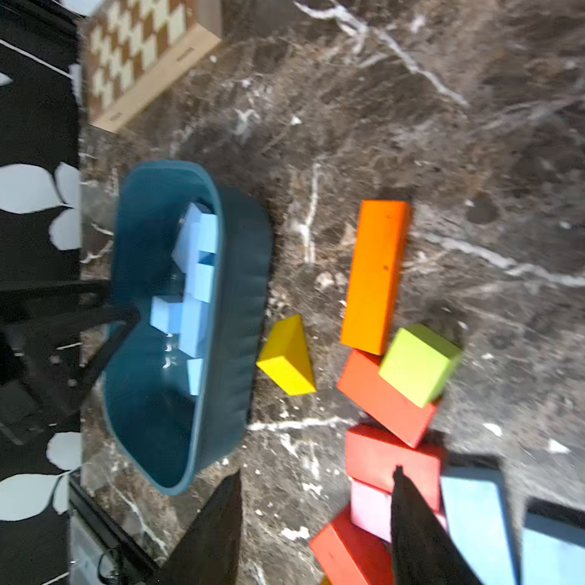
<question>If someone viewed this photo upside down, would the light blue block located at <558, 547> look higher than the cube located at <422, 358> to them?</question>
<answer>yes</answer>
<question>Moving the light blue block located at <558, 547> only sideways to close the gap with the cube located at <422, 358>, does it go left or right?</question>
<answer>left</answer>
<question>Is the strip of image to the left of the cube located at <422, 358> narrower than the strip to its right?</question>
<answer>no</answer>
